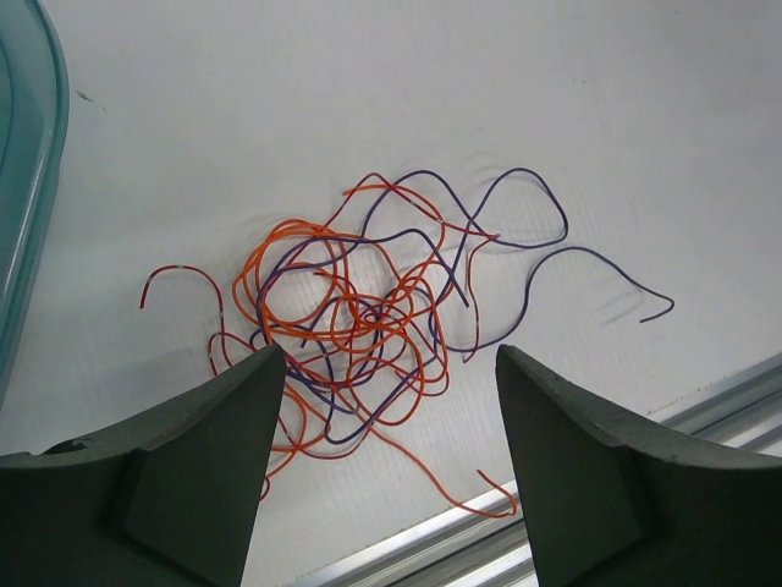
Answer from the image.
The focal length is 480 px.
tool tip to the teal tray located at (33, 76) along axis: 8.0 cm
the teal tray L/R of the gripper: Left
